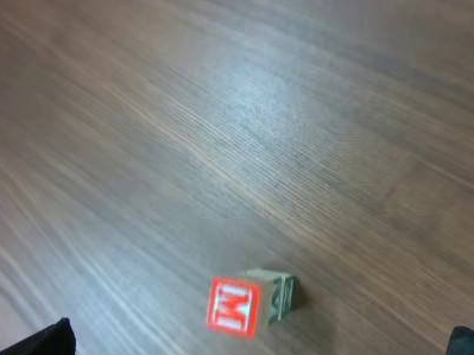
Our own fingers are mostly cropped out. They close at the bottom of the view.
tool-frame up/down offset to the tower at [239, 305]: 75 mm down.
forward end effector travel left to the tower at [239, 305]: 106 mm.
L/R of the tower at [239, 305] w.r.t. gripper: Left.
